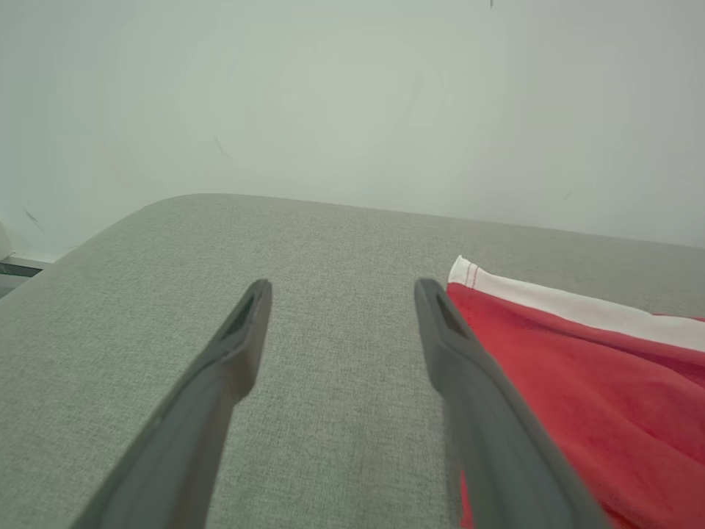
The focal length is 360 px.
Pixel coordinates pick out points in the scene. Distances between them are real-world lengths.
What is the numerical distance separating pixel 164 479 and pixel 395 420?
164 millimetres

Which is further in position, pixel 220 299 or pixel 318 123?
pixel 318 123

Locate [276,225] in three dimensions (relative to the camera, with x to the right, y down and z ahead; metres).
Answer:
(-0.084, -0.043, 0.398)

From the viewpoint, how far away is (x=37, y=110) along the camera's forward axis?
2.038 ft

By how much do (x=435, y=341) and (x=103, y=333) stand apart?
256 mm

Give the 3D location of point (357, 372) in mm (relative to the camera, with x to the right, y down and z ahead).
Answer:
(3, 68, 223)

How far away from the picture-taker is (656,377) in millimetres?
208

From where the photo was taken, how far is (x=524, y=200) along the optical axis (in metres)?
0.607

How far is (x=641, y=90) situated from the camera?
1.682 feet

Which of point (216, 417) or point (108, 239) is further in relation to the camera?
point (108, 239)

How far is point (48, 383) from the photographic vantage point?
0.208 metres

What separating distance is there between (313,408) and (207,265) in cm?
18.0

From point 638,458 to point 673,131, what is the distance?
570 mm

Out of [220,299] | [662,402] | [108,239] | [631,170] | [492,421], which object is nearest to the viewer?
[492,421]

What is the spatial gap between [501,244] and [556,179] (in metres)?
0.286

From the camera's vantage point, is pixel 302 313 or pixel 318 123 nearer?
pixel 302 313

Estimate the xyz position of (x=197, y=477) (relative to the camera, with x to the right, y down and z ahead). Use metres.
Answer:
(-0.028, 0.038, 0.060)

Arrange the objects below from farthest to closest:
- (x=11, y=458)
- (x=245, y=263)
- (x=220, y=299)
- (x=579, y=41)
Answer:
(x=579, y=41), (x=245, y=263), (x=220, y=299), (x=11, y=458)

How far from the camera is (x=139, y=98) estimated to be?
0.596 metres

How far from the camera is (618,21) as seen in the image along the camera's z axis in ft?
1.564

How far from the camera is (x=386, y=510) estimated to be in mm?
162

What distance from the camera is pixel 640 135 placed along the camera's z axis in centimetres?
54.1

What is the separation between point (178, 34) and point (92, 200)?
37.7 cm
